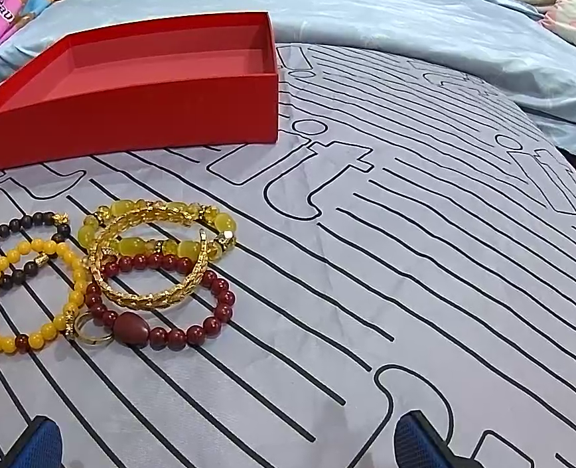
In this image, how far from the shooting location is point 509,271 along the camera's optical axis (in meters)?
0.201

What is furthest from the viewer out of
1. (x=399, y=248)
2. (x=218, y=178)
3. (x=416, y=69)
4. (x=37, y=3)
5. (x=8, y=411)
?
(x=37, y=3)

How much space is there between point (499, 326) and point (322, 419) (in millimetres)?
98

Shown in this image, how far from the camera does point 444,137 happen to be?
30.6cm

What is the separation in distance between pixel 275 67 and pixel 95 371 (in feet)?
0.686

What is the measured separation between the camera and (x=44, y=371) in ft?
0.476

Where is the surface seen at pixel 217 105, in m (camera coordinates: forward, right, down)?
(0.252, -0.042, -0.083)

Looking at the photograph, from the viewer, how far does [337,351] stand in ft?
0.530

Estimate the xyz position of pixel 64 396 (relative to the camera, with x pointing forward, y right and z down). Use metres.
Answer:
(0.137, -0.089, 0.063)

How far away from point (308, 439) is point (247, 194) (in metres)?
0.143

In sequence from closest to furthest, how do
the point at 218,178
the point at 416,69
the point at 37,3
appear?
1. the point at 218,178
2. the point at 416,69
3. the point at 37,3

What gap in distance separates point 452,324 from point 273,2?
0.541 metres

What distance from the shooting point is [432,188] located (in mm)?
250

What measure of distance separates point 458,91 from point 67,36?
17.42 inches

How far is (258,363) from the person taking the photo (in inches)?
6.15

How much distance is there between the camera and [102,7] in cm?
56.9

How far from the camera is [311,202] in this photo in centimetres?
23.2

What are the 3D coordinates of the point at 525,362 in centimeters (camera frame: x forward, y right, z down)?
(16.0, 11.2, 5.2)

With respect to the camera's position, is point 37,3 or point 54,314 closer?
point 54,314

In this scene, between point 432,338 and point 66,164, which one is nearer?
point 432,338

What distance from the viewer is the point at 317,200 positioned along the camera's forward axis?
0.765 feet

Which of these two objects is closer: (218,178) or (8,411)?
(8,411)

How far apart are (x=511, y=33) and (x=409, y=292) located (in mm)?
744
